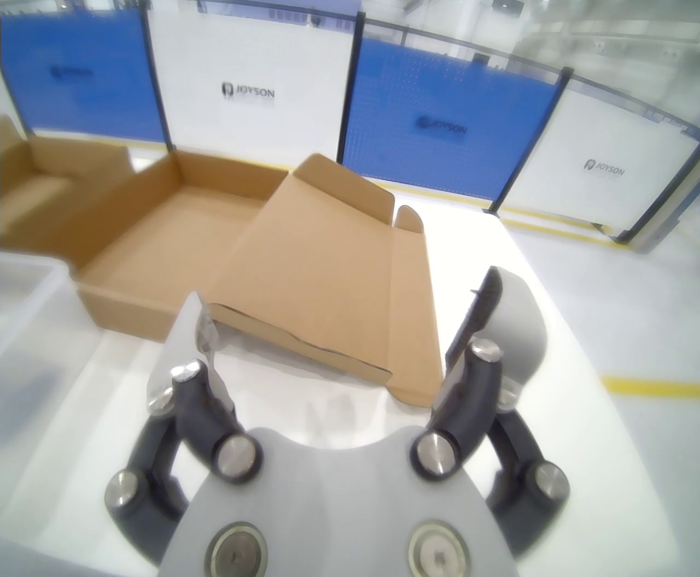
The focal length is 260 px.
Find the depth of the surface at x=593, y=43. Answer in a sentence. The surface at x=593, y=43 has a depth from the camera of 1.62 metres.
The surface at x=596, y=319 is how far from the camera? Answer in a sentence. The surface at x=596, y=319 lies at roughly 1.69 metres from the camera.
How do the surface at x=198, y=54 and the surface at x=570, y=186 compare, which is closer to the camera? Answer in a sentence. The nearer to the camera, of the surface at x=198, y=54 and the surface at x=570, y=186, is the surface at x=198, y=54.
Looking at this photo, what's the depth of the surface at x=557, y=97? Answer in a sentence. The distance between the lens and the surface at x=557, y=97 is 1.82 metres.
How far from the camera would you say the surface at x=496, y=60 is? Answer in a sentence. Looking through the camera, the surface at x=496, y=60 is about 1.72 metres away.
